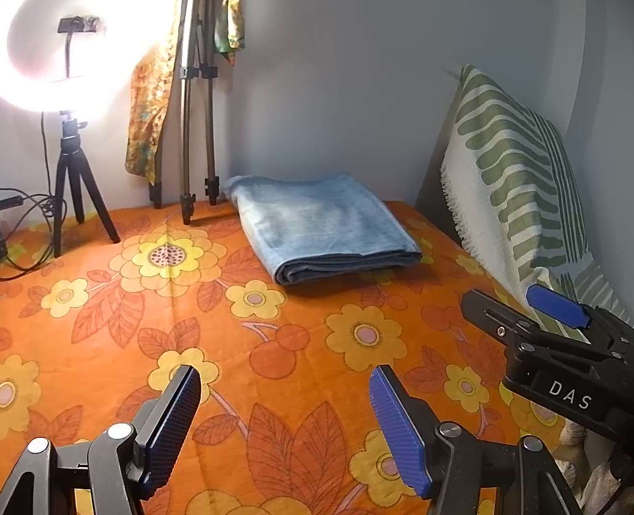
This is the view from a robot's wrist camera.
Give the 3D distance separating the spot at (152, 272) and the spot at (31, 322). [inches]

6.9 inches

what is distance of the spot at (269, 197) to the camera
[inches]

18.1 inches

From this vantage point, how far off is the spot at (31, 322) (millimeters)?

230 millimeters

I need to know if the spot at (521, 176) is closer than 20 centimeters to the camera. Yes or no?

no

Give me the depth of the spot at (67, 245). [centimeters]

34.8 centimeters

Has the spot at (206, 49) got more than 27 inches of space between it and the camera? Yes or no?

no

